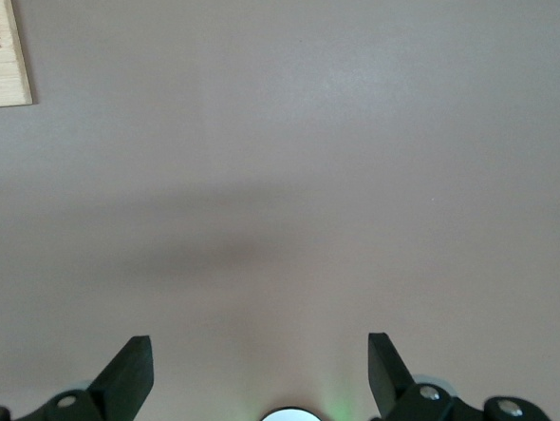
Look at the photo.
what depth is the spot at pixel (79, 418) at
Approx. 9.9 cm
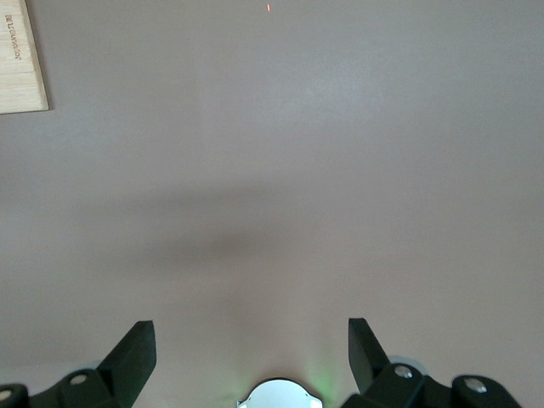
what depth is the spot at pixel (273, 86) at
Approx. 58.6 cm
